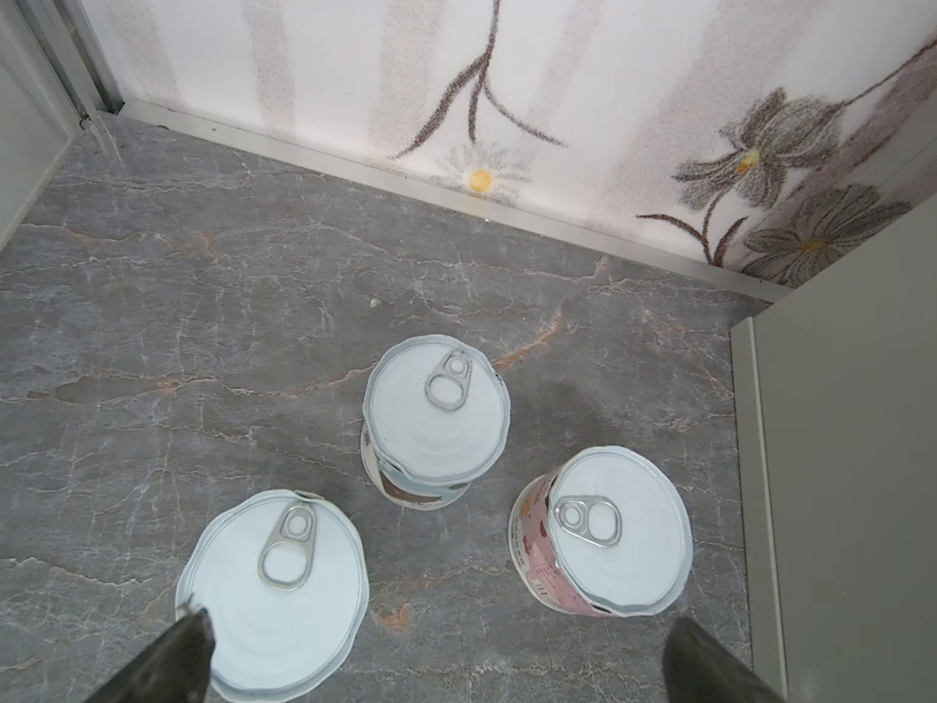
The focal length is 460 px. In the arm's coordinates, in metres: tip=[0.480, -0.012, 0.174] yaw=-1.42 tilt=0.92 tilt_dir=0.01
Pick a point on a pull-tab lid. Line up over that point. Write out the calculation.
Pull-tab lid: at (436, 407)
Where the gripper would land: (371, 618)
Gap right in the picture ≈ 0.023 m
Gap up in the picture ≈ 0.089 m
Picture right, in the arm's axes = (cos(yaw), sin(yaw)) = (cos(-1.42), sin(-1.42)) = (0.150, -0.989)
Picture up, in the arm's axes = (-sin(yaw), cos(yaw)) = (0.989, 0.150)
Move = gap right × picture right + gap up × picture up = 0.023 × (0.150, -0.989) + 0.089 × (0.989, 0.150) = (0.091, -0.009) m
Goal = tip + move = (0.480, -0.012) + (0.091, -0.009) = (0.571, -0.021) m
Distance to move = √(0.091² + (-0.009)²) = 0.091 m
Lined up already (within 0.02 m)? 0.091 ≥ 0.02, so no
